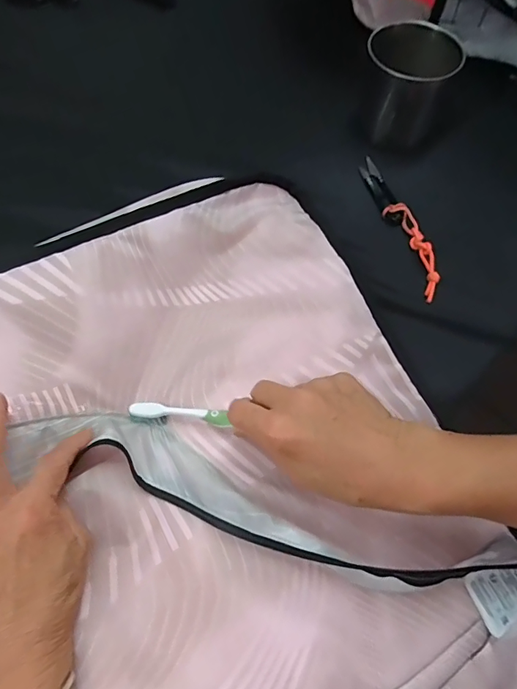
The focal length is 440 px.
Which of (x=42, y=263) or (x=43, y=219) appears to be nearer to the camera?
(x=42, y=263)

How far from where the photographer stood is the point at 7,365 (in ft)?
1.136

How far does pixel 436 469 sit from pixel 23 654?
0.265 m

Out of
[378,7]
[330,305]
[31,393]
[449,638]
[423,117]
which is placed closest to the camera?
[449,638]

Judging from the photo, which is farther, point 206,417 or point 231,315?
point 231,315

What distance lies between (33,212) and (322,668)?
0.536 metres

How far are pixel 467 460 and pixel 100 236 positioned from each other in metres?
0.329

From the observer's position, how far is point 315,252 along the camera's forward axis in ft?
1.324

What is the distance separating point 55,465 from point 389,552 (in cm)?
24.7

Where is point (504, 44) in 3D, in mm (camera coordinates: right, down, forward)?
(312, -380, 560)

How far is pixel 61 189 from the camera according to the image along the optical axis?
540 mm

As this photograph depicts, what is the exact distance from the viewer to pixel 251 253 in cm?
41.0

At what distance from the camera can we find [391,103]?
501mm

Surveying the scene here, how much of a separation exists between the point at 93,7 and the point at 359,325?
63.0 cm

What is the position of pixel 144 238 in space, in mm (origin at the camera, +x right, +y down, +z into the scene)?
(-100, -93, 390)

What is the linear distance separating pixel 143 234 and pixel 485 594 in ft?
1.277

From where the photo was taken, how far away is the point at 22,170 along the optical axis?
0.537m

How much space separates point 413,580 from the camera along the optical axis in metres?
0.286

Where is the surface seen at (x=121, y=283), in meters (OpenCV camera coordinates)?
(-0.118, -0.053, 0.382)

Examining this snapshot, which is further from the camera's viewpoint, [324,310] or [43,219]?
[43,219]

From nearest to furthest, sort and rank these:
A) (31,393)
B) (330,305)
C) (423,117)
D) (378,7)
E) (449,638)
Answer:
(449,638) → (31,393) → (330,305) → (423,117) → (378,7)

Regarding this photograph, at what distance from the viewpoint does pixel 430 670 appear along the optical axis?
0.963 feet

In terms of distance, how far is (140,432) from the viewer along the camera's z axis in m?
0.366
